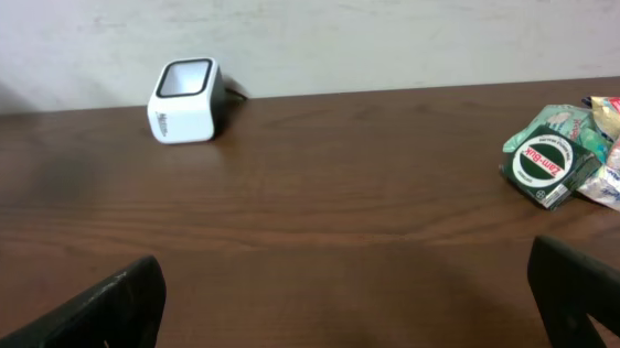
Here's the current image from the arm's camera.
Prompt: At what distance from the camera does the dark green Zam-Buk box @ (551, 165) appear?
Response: 13.1 inches

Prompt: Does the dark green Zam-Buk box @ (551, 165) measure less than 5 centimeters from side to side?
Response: No

